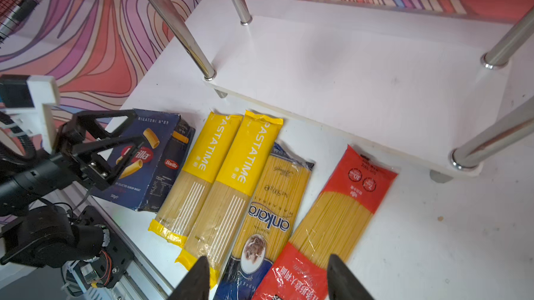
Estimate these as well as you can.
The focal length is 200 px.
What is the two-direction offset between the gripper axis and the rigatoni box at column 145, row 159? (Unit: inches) Left by 9.4 inches, down by 4.3 inches
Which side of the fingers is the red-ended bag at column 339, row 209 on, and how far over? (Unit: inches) Right by 4.8 inches
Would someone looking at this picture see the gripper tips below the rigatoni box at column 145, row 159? Yes
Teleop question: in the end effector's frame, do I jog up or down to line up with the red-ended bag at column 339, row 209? Down
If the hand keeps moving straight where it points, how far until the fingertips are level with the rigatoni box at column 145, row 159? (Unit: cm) 30.0 centimeters
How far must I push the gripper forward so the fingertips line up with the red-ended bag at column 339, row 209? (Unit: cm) 18.1 centimeters
